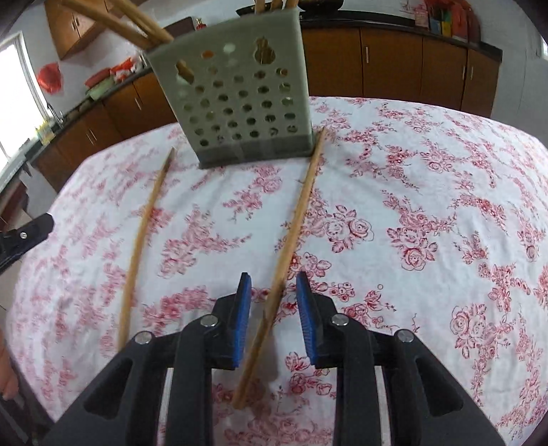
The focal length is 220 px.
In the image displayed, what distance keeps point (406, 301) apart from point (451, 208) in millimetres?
95

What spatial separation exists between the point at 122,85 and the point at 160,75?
1571 millimetres

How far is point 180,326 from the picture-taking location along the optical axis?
0.120m

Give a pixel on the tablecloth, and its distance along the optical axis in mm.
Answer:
[416,179], 162 mm

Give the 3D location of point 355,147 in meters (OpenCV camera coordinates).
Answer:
(0.082, -0.076, 0.201)

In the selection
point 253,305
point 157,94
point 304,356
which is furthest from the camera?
point 157,94

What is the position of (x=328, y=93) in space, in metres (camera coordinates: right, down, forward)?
(0.324, -0.772, 1.120)

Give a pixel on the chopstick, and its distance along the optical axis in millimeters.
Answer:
(292, 228), 151 millimeters

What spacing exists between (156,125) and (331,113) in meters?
1.539

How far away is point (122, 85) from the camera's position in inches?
40.87

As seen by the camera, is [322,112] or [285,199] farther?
[322,112]

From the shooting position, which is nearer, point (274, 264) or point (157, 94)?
point (274, 264)

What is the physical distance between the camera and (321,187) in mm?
173

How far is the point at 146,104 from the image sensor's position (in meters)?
1.186

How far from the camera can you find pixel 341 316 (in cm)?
7.9

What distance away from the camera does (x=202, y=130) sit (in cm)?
18.7

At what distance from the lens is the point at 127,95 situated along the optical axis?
1102 millimetres

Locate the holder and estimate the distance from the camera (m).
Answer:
[237,99], 0.160 m

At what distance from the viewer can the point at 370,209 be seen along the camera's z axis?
15.1 cm

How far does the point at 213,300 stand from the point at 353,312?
85 mm
